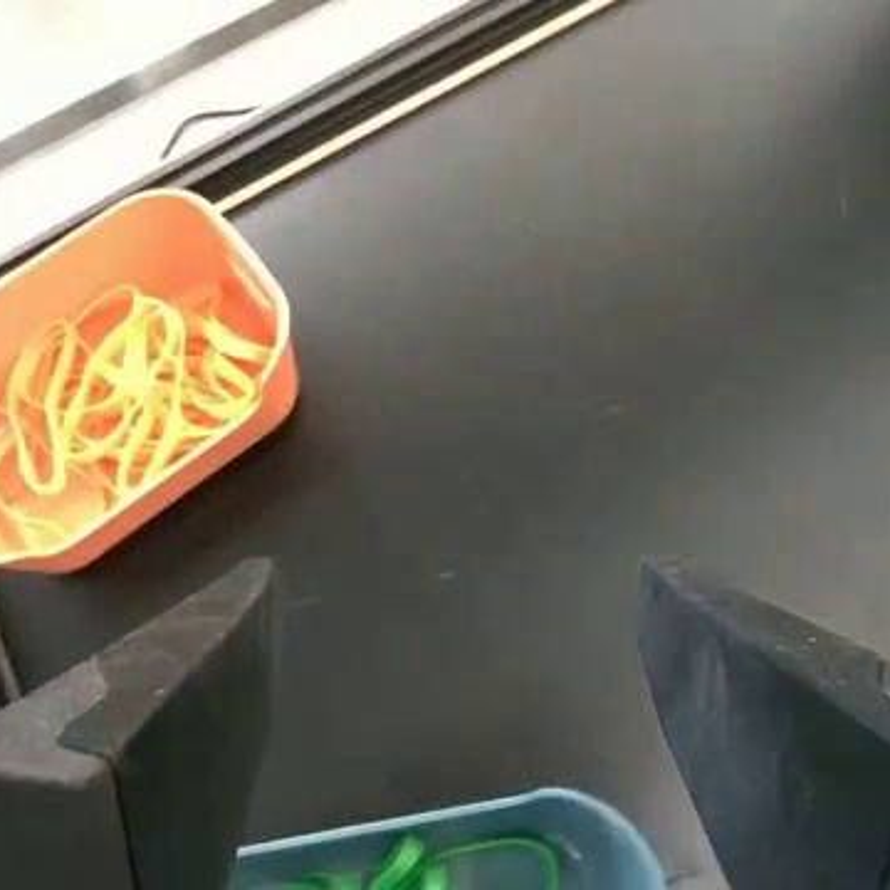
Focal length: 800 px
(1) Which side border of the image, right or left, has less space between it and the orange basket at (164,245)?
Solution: left
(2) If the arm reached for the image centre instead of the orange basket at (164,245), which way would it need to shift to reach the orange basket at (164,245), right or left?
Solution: left
